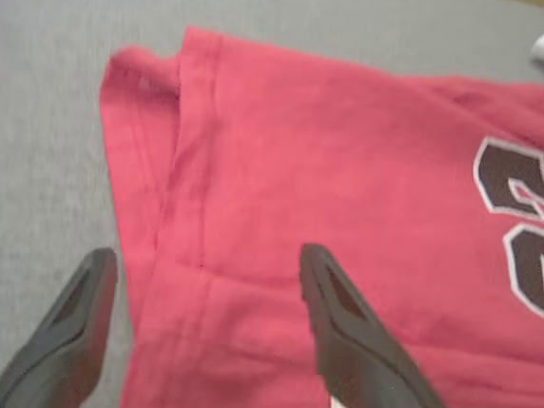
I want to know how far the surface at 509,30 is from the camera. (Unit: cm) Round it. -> 39 centimeters.
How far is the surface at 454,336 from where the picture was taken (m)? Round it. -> 0.18 meters.
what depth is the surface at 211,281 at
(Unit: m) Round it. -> 0.15 meters.
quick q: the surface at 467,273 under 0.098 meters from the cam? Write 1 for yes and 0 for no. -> 0
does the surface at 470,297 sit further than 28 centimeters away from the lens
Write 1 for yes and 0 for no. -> 0
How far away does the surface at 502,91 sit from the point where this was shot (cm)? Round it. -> 27 centimeters.
